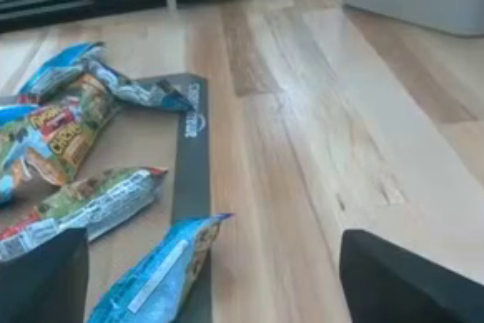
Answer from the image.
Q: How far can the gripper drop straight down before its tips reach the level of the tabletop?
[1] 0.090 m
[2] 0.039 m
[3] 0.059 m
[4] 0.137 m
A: [4]
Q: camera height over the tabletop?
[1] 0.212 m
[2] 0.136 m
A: [1]
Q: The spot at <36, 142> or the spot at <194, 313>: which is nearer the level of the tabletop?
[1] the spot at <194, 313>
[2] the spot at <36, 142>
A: [1]
